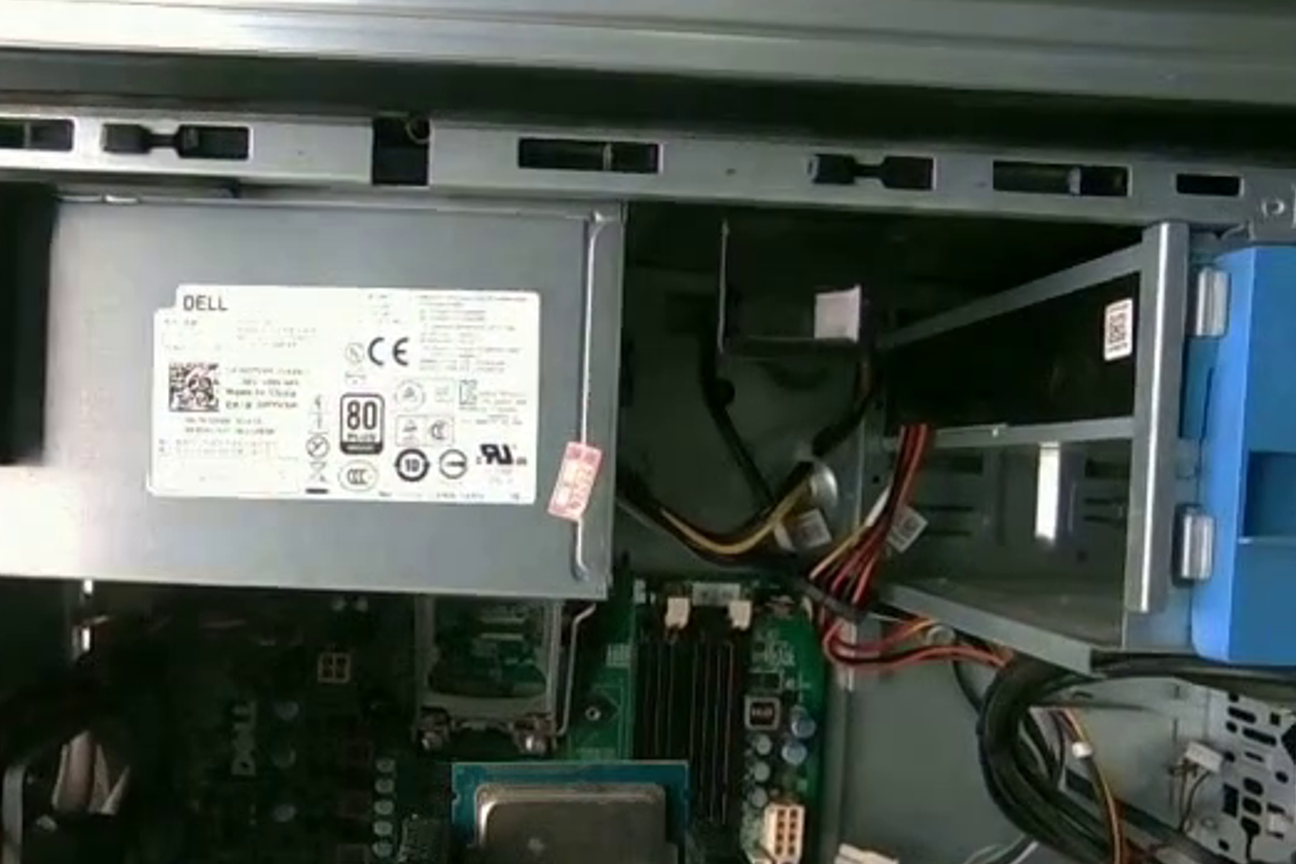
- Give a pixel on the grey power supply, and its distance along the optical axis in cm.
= (321, 423), 19.8 centimeters
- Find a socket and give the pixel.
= (492, 654)
